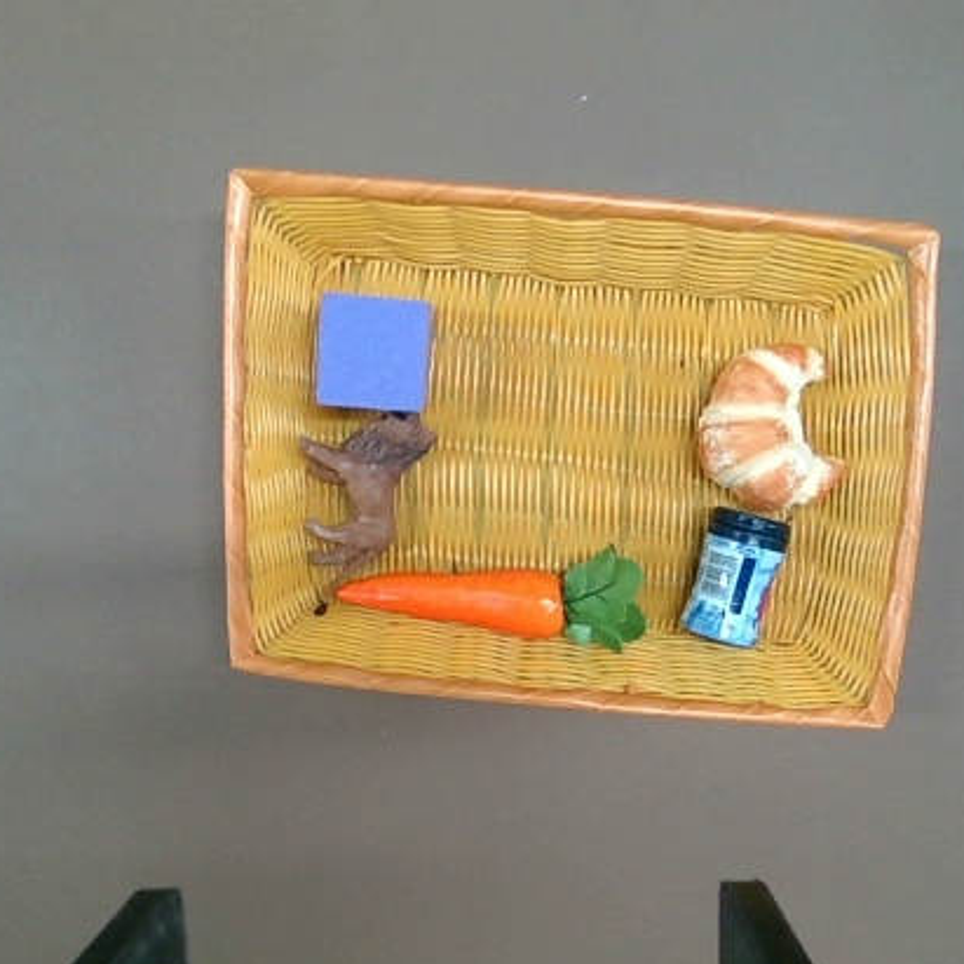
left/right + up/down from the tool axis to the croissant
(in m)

To aim the arm at the croissant, jog it 0.151 metres right and 0.084 metres up.

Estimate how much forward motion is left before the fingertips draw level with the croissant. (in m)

The approach depth from the fingertips to the croissant is about 0.371 metres.

